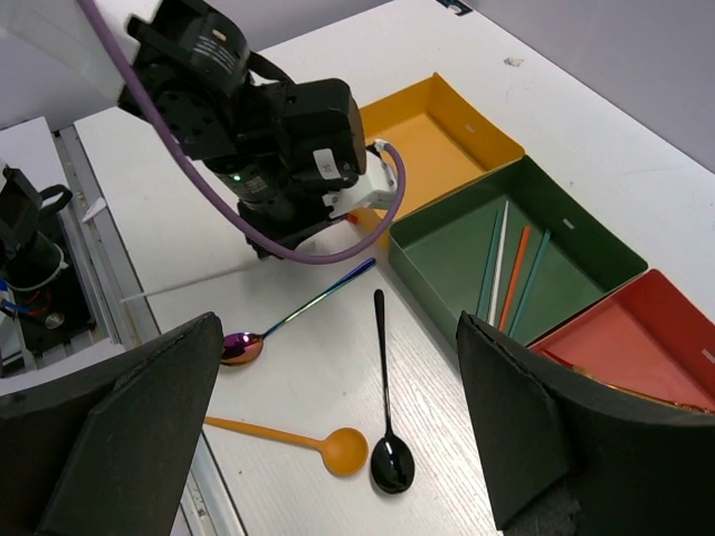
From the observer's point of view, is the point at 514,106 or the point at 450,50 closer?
the point at 514,106

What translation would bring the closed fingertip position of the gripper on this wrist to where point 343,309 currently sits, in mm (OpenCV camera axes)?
(-10, 23, 336)

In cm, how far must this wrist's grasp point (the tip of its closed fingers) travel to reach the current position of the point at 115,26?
21.4

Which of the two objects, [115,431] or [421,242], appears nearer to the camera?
[115,431]

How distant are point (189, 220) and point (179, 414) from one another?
487 millimetres

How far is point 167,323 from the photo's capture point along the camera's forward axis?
48.5 centimetres

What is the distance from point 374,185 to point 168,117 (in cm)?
17.8

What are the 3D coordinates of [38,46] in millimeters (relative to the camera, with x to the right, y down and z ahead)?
(-180, -129, 244)

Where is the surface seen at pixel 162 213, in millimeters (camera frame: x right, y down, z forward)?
(-254, -79, 566)

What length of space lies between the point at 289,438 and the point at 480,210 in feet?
1.143

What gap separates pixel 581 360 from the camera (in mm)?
447

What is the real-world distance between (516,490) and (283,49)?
797 mm

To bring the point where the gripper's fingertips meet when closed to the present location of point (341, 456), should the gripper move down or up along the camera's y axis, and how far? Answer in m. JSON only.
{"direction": "down", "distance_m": 0.149}

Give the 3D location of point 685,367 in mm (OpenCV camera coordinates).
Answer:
(332, 95, 438)

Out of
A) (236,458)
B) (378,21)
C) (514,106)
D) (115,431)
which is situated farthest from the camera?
(378,21)

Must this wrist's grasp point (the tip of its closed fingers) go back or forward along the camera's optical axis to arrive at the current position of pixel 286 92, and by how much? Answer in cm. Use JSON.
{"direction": "forward", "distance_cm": 15.2}

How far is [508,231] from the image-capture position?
20.92 inches

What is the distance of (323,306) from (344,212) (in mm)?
127

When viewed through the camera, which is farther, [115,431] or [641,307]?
[641,307]

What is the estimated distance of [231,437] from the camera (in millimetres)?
419

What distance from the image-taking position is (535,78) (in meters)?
0.682

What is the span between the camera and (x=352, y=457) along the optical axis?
15.59 inches

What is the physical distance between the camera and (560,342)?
17.91 inches

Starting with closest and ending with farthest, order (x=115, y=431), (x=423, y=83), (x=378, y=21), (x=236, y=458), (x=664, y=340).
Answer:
(x=115, y=431) → (x=236, y=458) → (x=664, y=340) → (x=423, y=83) → (x=378, y=21)

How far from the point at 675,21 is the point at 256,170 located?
55.7 centimetres

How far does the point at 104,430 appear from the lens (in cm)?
8.0

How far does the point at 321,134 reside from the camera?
0.299m
